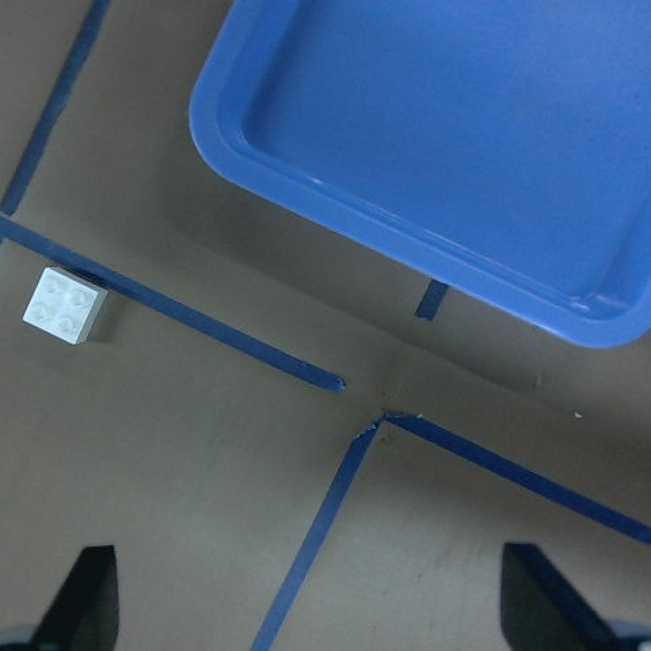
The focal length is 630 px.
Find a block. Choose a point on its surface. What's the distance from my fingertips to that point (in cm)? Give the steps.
Where the fingertips would meet: at (311, 553), depth ≈ 16.0 cm
Block: at (64, 305), depth ≈ 31.8 cm
Ahead = object depth - fingertip depth = 31.8 - 16.0 = 15.8 cm
Right of the fingertips ≈ -11.3 cm
Down from the fingertips ≈ -6.8 cm
Total distance = √(ahead² + right² + down²) = √(15.8² + (-11.3)² + (-6.8)²) = 20.6 cm
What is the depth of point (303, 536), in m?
0.336
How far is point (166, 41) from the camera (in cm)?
31.8
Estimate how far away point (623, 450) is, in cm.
33.2
